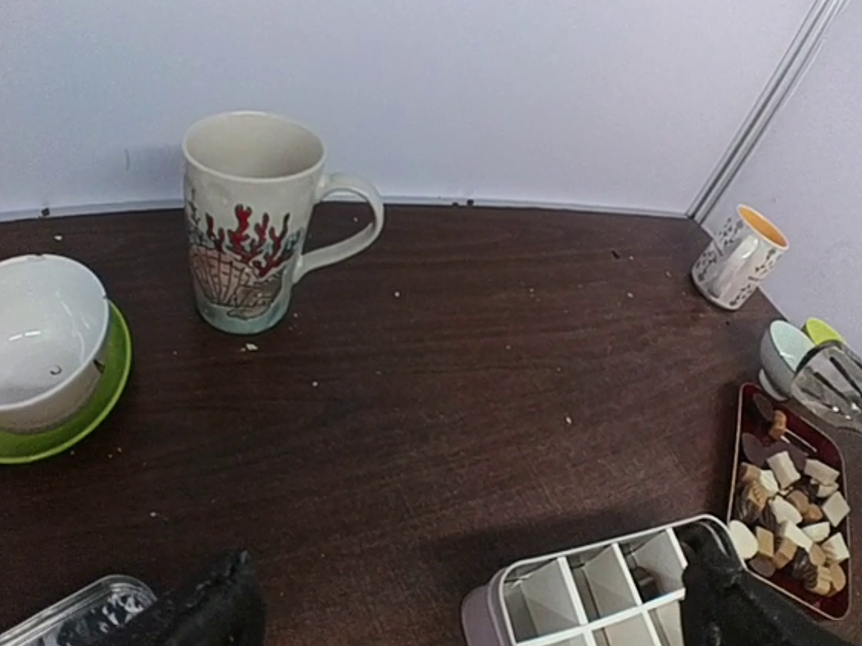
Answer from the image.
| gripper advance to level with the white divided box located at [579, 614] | 3.6 inches |
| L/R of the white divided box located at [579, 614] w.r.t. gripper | Right |
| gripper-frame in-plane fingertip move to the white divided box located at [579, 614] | Right 2.3 inches, down 6.1 inches |
